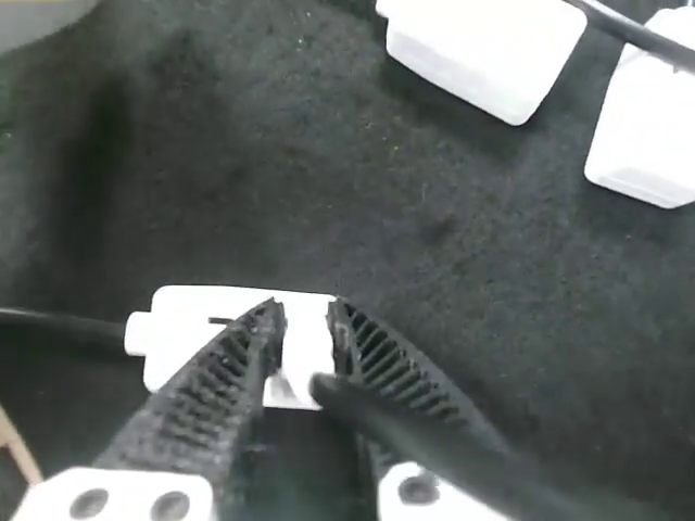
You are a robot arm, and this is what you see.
Question: What is the distance between the camera and the surface at x=381, y=244?
a. 14.3cm b. 22.5cm c. 56.3cm d. 35.6cm
Answer: a

Question: For this image, determine the depth of the surface at x=374, y=119.
a. 23.3cm b. 5.7cm c. 9.2cm d. 14.6cm
Answer: d

Question: Is the gap between the camera and the surface at x=141, y=35 smaller than 37cm?
a. Yes b. No
Answer: a

Question: what's the real distance the surface at x=141, y=35 to the surface at x=381, y=244
a. 6.1cm b. 9.7cm
Answer: b

Question: Can you measure the surface at x=374, y=119 to the surface at x=660, y=125?
a. 7.4cm b. 3.8cm
Answer: a

